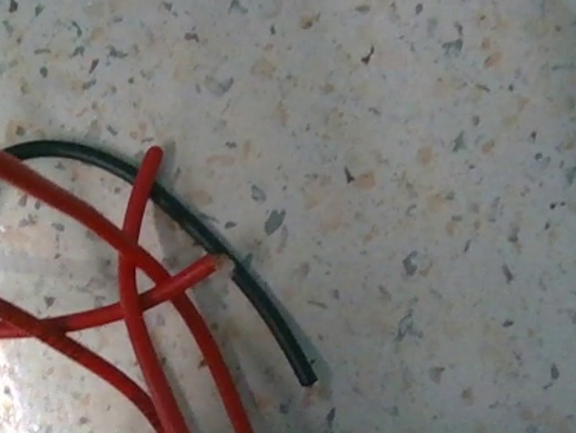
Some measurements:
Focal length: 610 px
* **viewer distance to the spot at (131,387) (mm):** 111
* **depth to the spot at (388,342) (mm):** 114
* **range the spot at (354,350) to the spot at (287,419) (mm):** 19
